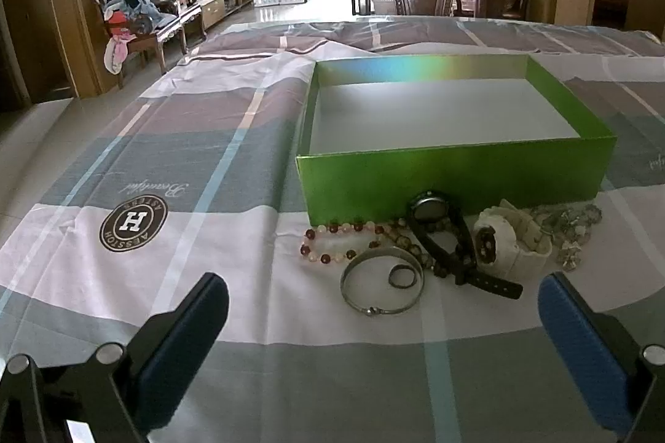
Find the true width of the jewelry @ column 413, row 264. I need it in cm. about 6.1 cm
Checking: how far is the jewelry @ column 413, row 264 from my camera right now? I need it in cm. about 27.7 cm
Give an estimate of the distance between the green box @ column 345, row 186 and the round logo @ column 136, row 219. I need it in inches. about 8.7 in
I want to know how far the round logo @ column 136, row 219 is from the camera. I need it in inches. about 12.4 in
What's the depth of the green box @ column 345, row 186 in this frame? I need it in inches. about 11.3 in
